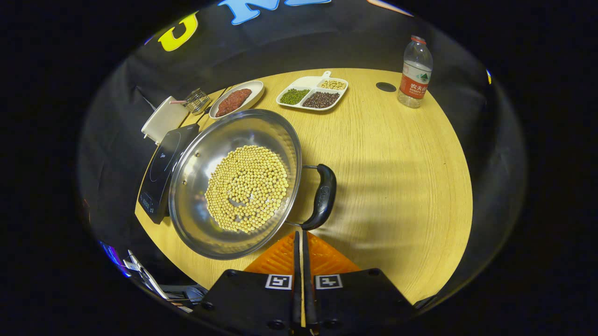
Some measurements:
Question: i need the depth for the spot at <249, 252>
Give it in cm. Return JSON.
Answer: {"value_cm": 14.0}

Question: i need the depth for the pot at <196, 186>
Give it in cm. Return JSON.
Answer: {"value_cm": 26.6}

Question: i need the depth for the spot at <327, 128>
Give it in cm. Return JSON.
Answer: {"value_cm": 27.4}

